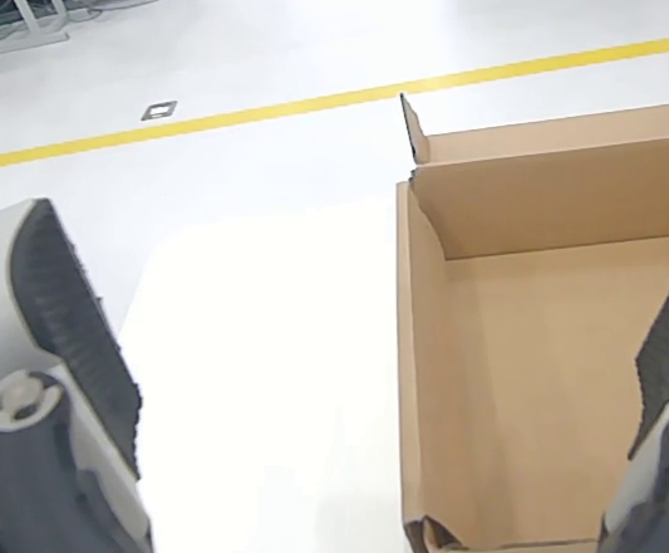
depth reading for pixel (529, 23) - 223.0 cm
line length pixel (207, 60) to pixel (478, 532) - 259.3 cm
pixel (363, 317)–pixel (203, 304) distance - 11.4 cm
